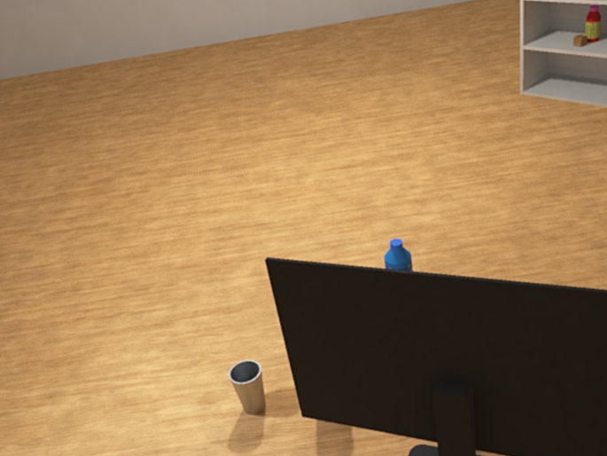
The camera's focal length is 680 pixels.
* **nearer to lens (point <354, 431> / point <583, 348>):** point <583, 348>
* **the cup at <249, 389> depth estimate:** 1.36m
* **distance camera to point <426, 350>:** 1.01m
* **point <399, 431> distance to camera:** 1.13m
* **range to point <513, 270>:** 1.67m
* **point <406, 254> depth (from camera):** 1.62m
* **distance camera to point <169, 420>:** 1.44m
